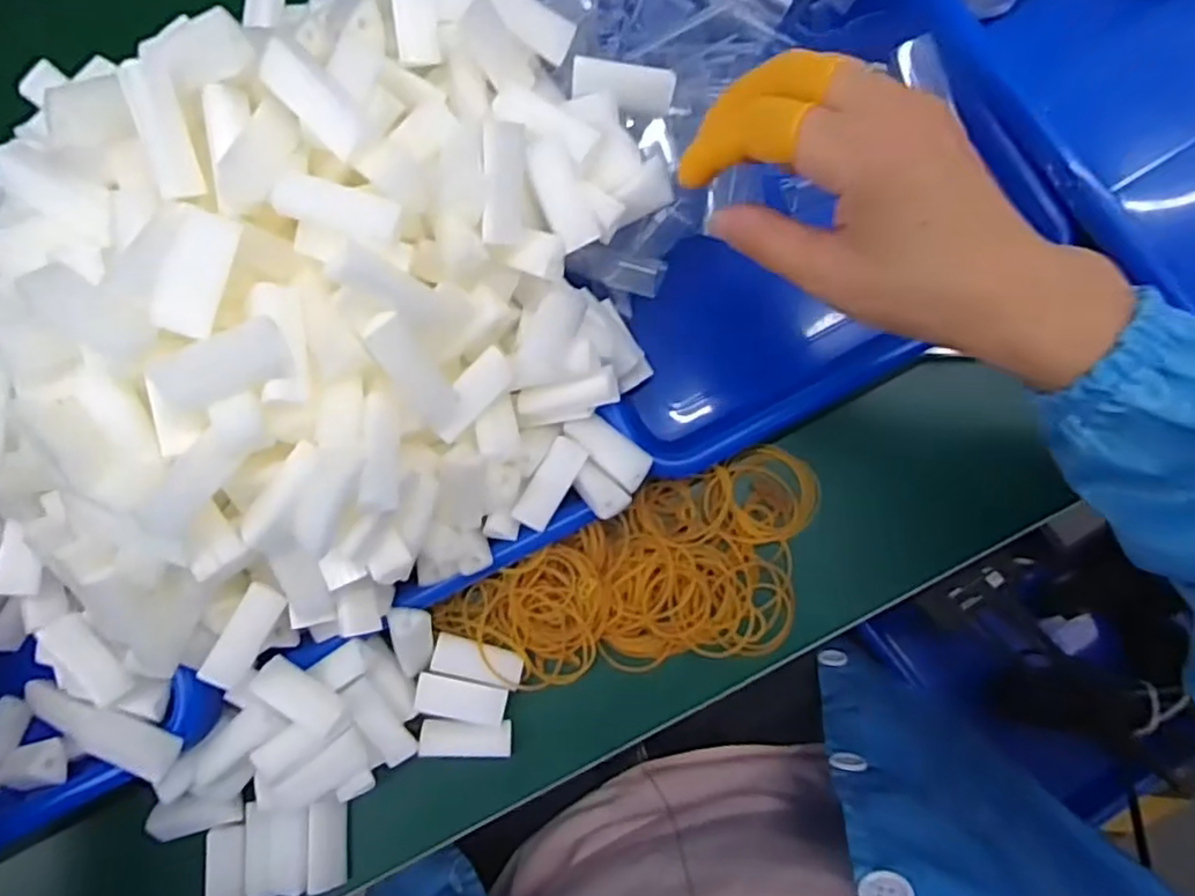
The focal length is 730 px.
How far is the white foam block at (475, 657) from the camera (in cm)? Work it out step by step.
Opposite edges: (433, 651), (521, 675)
Real size ≈ 4.7 cm
Size in pixels = √((521 - 433)² + (675 - 651)²) = 91 px
Depth = focal length · real size / size in pixels = 730 · 4.7 / 91 = 37.7 cm
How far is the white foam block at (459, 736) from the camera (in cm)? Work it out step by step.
Opposite edges: (418, 738), (511, 739)
Real size ≈ 4.7 cm
Size in pixels = √((511 - 418)² + (739 - 738)²) = 93 px
Depth = focal length · real size / size in pixels = 730 · 4.7 / 93 = 36.9 cm
